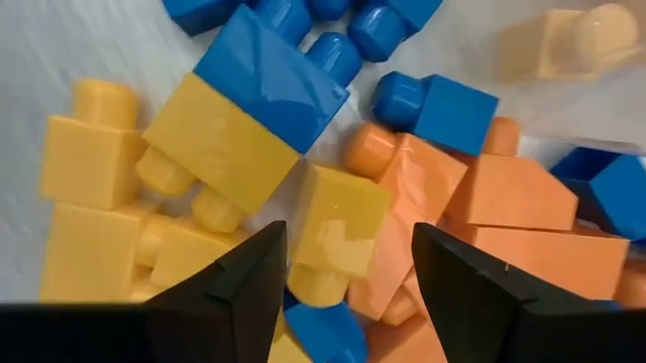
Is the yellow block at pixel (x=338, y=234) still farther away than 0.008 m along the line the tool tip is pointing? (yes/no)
yes
